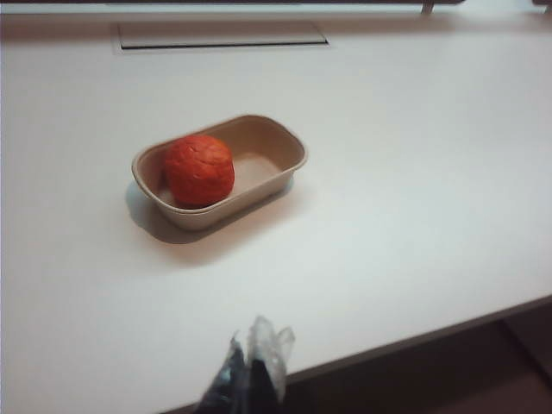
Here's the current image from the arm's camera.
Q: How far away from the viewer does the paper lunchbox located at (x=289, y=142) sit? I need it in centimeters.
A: 47.0cm
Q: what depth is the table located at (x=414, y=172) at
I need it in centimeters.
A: 52.3cm
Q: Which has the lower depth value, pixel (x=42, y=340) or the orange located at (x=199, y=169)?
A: Pixel (x=42, y=340)
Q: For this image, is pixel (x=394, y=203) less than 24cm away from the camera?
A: No
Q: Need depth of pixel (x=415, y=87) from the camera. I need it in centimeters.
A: 68.5cm
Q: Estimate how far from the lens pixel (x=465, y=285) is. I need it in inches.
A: 16.1in
